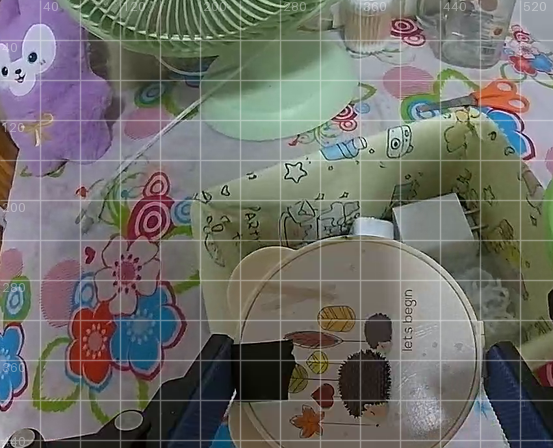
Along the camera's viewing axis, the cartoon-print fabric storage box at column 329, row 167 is 0.231 meters out.
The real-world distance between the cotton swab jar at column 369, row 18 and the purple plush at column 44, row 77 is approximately 0.342 meters.
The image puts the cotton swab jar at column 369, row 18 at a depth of 0.384 meters.
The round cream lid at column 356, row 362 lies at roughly 0.105 meters from the camera.
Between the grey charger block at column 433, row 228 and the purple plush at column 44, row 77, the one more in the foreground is the grey charger block.
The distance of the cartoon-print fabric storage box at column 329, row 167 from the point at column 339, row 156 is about 0.009 meters.
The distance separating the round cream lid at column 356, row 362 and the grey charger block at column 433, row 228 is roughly 0.157 meters.
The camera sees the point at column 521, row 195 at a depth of 0.204 meters.
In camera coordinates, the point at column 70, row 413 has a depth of 0.271 meters.
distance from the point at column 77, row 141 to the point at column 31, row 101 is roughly 0.070 meters
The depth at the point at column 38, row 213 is 0.388 meters.
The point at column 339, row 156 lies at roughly 0.228 meters from the camera.
